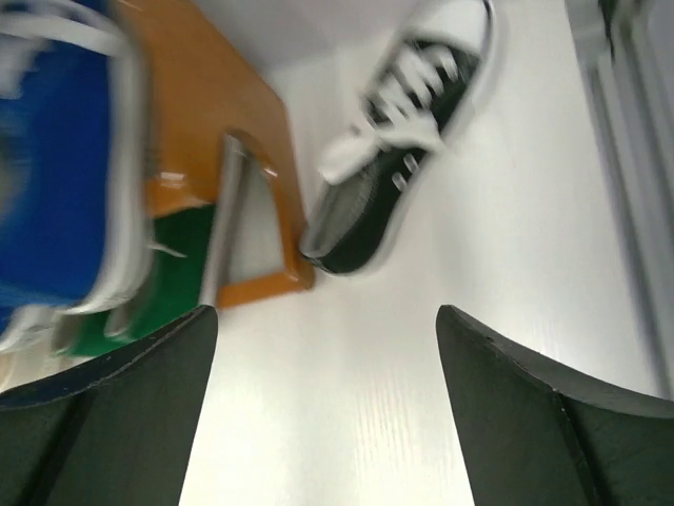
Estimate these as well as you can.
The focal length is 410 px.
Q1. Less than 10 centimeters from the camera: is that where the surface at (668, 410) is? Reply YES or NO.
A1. YES

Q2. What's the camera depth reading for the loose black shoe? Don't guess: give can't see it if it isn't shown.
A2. Somewhere near 30.0 centimeters.

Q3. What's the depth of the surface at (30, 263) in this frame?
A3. Somewhere near 18.8 centimeters.

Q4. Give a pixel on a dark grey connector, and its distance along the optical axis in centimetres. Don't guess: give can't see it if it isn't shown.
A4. can't see it

